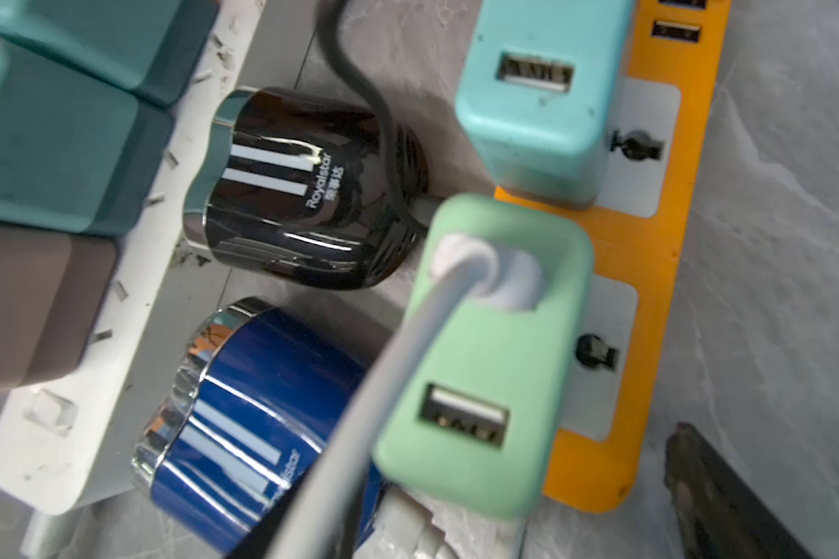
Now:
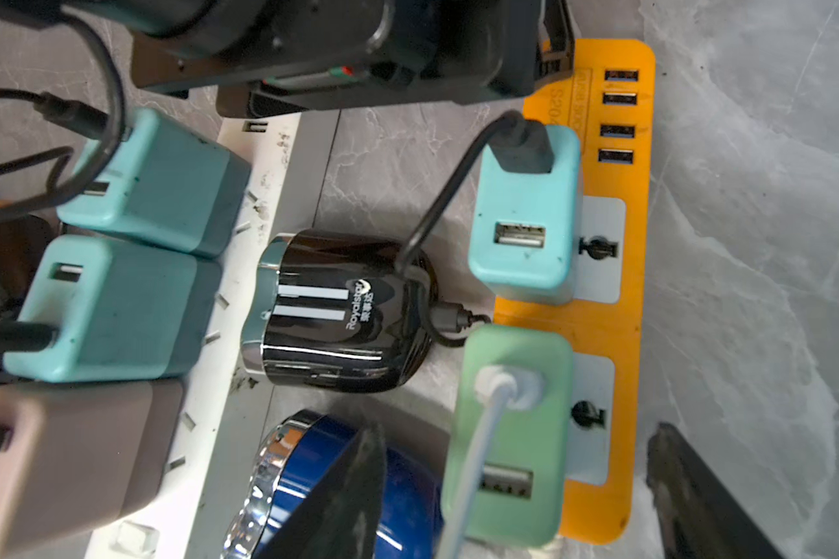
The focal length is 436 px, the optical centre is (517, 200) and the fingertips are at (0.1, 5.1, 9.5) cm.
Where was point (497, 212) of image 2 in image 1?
[506, 35]
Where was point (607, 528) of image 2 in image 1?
[602, 496]
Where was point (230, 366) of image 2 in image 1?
[173, 236]
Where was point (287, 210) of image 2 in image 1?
[257, 64]
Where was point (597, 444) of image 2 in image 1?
[603, 390]
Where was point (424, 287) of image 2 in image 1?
[405, 170]
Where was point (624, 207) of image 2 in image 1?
[678, 98]
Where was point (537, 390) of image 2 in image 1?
[530, 285]
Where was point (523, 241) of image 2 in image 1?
[539, 83]
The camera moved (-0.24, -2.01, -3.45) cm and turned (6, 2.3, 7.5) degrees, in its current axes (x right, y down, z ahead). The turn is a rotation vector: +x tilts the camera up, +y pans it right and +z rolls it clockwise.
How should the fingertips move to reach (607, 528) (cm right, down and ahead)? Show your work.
Same point in image 1: (602, 496)
Lens distortion: small, but non-square pixels can throw off triangulation
Depth ≈ 12.4 cm
Right of the camera ≈ 2.6 cm
Down from the camera ≈ 8.7 cm
Offset = (right, down, depth) - fingertips = (2.6, 8.7, 12.4) - (0.1, 5.1, 9.5) = (2.5, 3.6, 2.9) cm
Between the fingers? no
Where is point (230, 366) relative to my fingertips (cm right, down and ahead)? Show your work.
Same point in image 1: (173, 236)
Lens distortion: small
Without the rotation = (173, 236) rotated by (-6, -2.3, -7.5) degrees = (147, 333)
Disparity in x = 147 - 230 = -83 px
Pixels from centre = 147 - 517 = -370 px
Depth = (focal length * move right - pixels from centre * move ahead) / disparity = (436 * (-0.24) - (-370) * (-3.45)) / (-83) = (-104.64 - 1276.5) / (-83) = -1381.14 / (-83) = 16.6 cm
Right of the camera ≈ -10.9 cm
Down from the camera ≈ 5.9 cm
Offset = (right, down, depth) - fingertips = (-10.9, 5.9, 16.6) - (0.1, 5.1, 9.5) = (-11.0, 0.8, 7.1) cm
Between the fingers? no
